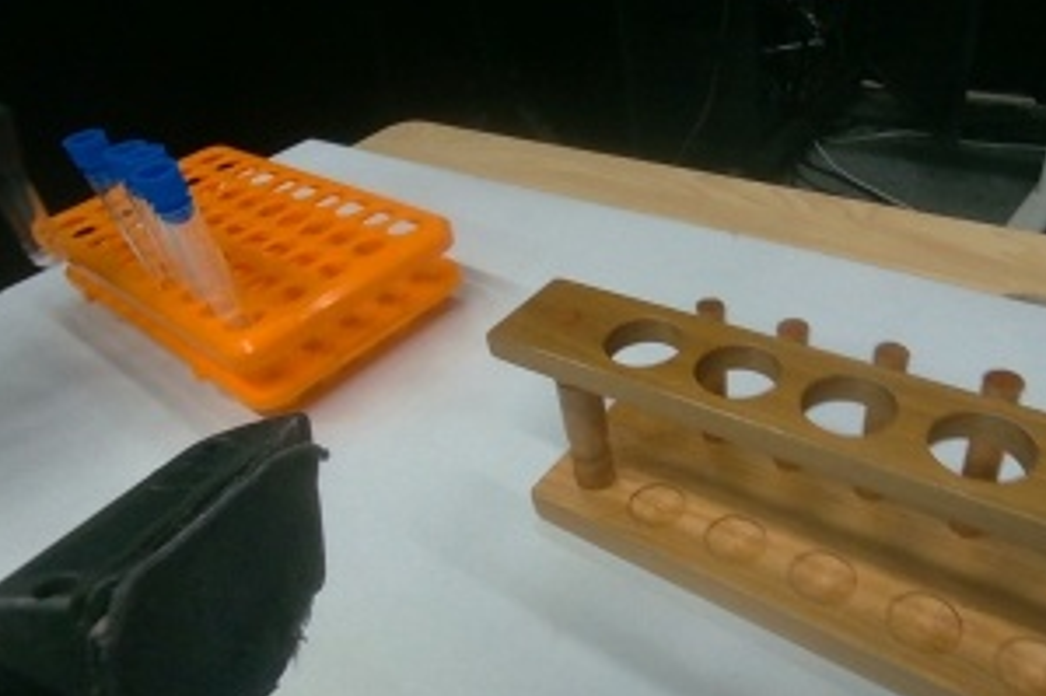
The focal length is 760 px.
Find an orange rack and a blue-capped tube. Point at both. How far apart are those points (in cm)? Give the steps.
Orange rack: at (341, 271), depth ≈ 35.7 cm
Blue-capped tube: at (197, 257), depth ≈ 29.8 cm
Gap in the image plane ≈ 3.6 cm
Depth gap = 35.7 - 29.8 = 5.9 cm
Distance = √(gap in the image plane² + depth gap²) = √(3.6² + 5.9²) = 6.9 cm
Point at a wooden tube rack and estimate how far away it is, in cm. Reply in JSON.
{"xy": [778, 491], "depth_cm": 25.8}
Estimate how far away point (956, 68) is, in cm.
147.9
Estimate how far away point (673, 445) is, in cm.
28.1
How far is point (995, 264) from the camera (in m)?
0.400
